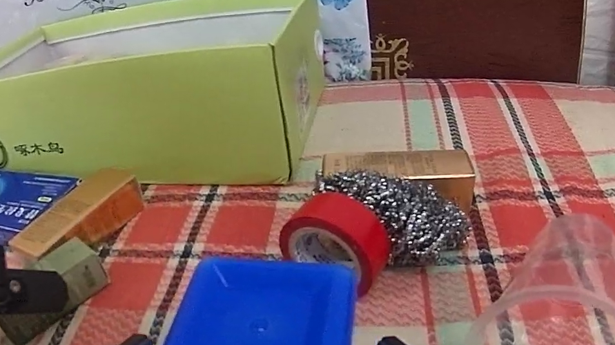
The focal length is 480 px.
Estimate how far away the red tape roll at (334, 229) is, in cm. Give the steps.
True size ~ 4.4 cm
Edge pixels: (293, 215), (387, 262)
Size in the image = sqrt((387 - 293)**2 + (262 - 215)**2) = 105 px
Depth = focal length * true size / size in the image = 480 * 4.4 / 105 = 20.1 cm
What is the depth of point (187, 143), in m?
0.28
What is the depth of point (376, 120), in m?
0.33
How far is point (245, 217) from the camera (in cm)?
26.9
